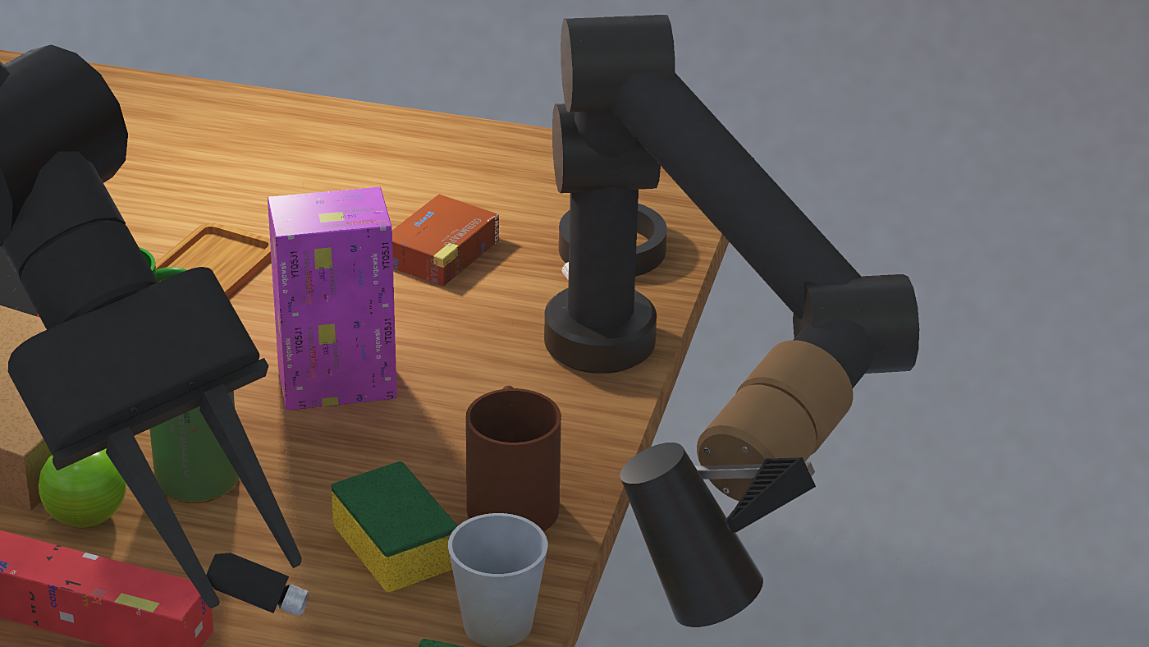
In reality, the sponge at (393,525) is 0.2 feet wide.
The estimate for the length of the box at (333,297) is 0.6 feet.
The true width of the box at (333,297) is 0.3 feet.
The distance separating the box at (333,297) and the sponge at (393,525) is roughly 0.7 feet.
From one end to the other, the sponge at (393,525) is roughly 0.3 feet.
